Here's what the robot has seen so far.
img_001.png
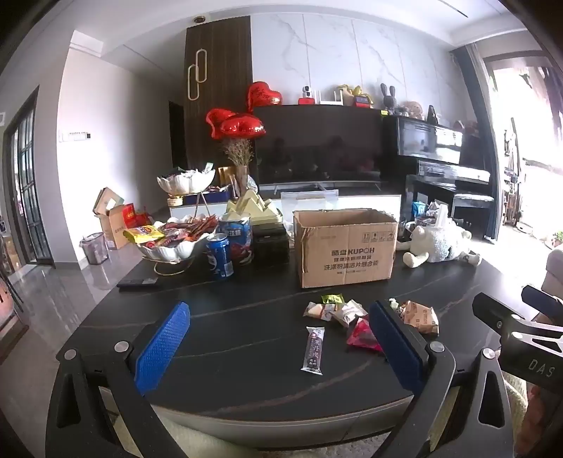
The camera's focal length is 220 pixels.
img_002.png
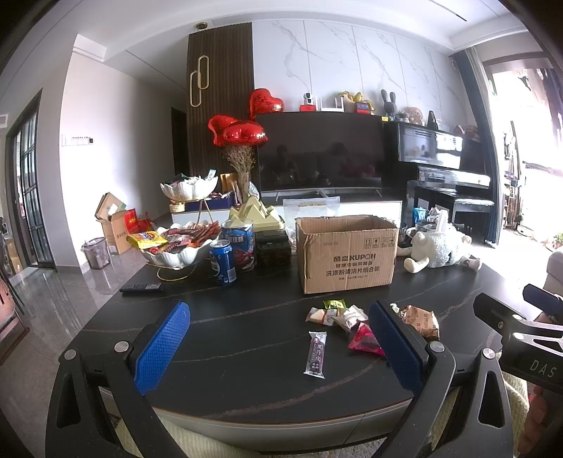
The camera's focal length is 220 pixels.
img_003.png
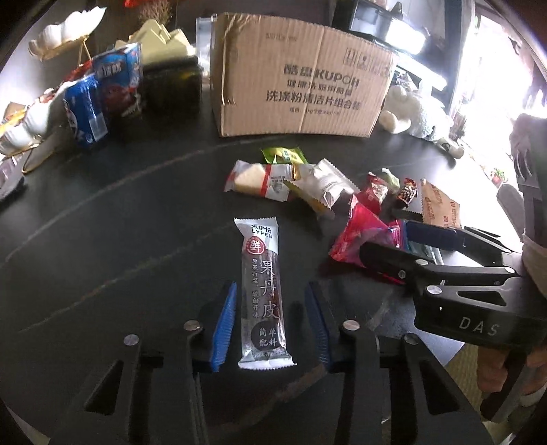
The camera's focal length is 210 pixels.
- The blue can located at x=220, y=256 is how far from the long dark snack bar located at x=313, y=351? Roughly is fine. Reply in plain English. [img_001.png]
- Around 323 mm.
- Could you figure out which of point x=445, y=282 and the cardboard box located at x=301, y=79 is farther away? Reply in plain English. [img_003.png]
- I'd go with the cardboard box located at x=301, y=79.
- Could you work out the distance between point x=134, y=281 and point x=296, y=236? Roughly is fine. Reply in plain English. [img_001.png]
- Roughly 481 mm in a straight line.
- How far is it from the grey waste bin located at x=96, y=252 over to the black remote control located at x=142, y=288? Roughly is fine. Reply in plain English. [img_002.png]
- About 1639 mm apart.
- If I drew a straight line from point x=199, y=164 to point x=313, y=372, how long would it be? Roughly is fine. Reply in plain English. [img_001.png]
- approx 1965 mm
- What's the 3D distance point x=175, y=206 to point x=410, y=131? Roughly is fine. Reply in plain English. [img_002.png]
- Best guess: 2162 mm.
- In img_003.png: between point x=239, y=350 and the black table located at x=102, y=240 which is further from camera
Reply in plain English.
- The farther one is the black table located at x=102, y=240.
